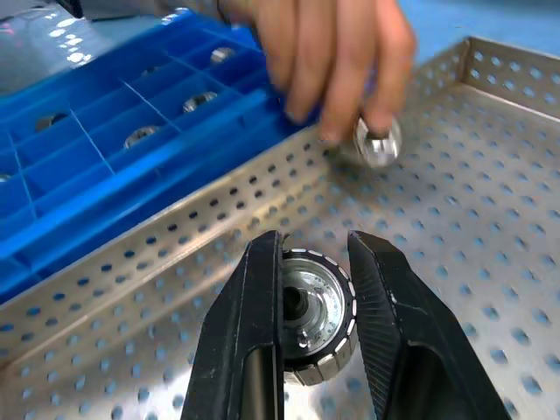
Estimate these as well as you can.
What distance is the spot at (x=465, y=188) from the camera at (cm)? 22.1 cm or so.
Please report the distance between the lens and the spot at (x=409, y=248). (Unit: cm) The depth is 20.3 cm.
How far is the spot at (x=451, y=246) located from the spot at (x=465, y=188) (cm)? About 4.7 cm, straight-line.
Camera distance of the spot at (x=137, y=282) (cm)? Depth: 22.4 cm.
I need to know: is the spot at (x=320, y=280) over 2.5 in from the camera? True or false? true
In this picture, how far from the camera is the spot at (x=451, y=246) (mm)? About 198 mm from the camera.
